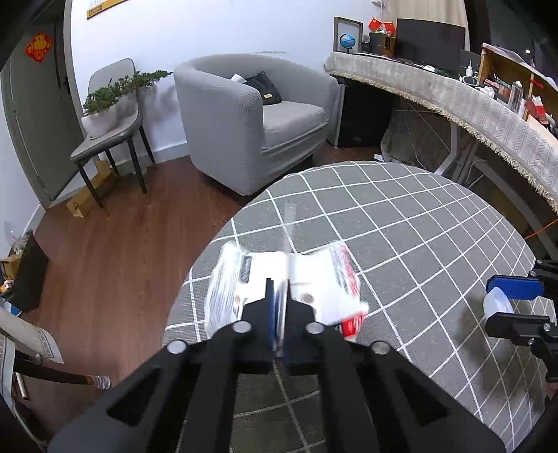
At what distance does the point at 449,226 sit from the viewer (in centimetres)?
18.6

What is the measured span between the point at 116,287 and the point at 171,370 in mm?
913

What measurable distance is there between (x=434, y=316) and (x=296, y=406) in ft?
0.389

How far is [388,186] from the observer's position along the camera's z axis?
0.229 meters

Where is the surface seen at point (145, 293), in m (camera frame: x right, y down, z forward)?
(-0.503, 0.236, 0.680)

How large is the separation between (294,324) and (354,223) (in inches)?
5.10

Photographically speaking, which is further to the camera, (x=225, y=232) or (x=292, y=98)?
(x=292, y=98)

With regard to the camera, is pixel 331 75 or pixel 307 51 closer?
pixel 307 51

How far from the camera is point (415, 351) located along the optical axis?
0.107 meters

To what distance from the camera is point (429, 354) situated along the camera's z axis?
0.103 metres

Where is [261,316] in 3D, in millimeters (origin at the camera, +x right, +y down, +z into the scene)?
(-7, 37, 87)

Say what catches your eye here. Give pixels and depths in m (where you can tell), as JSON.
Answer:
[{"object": "grey checked cloth", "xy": [401, 216], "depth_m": 0.195}, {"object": "grey armchair", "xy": [262, 115], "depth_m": 0.657}, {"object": "white-and-red SanDisk package", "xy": [324, 275], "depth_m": 0.130}, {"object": "potted plant", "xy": [105, 105]}, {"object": "fringed cloth", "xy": [453, 101]}]

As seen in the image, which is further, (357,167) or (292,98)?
(292,98)

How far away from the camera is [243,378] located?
10.3 cm

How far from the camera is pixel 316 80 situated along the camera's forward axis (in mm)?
912

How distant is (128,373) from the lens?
0.463 meters

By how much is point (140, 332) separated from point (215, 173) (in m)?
0.729

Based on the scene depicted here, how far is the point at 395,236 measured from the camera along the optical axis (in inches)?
6.97
